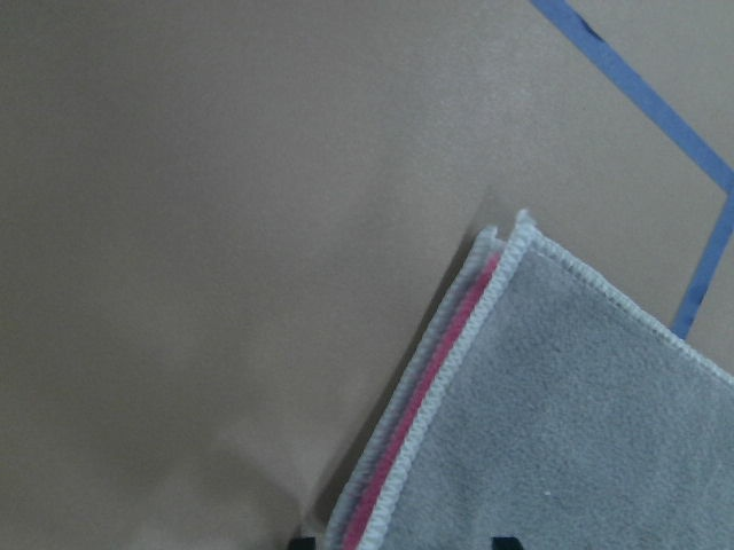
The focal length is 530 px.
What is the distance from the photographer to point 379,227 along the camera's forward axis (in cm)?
16.7

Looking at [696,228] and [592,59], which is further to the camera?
[696,228]

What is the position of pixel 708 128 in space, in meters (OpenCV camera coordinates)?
(0.139, -0.060, 0.216)

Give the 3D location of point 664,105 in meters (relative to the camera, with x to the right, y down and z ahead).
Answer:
(0.116, -0.067, 0.207)

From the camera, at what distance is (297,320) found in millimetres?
159

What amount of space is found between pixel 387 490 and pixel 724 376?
15.5 centimetres

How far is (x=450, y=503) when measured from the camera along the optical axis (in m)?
0.17

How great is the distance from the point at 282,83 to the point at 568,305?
0.12m

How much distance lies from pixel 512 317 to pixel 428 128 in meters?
0.07

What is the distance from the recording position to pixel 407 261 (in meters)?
0.17

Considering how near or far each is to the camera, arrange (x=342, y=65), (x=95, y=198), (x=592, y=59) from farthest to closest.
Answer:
(x=592, y=59), (x=342, y=65), (x=95, y=198)

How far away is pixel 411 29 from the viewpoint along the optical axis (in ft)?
0.55

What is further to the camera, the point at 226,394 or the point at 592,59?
the point at 592,59

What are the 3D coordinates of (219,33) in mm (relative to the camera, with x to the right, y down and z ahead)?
(-41, -68, 149)

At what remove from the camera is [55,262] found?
13.7cm

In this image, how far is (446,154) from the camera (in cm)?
17.4

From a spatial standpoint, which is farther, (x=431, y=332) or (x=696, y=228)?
(x=696, y=228)

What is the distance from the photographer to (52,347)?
5.39 inches

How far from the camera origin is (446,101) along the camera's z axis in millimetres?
174

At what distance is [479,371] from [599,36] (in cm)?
13.0

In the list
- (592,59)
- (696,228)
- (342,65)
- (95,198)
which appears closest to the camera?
(95,198)

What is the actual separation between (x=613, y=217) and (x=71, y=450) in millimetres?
192

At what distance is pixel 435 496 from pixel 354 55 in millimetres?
140
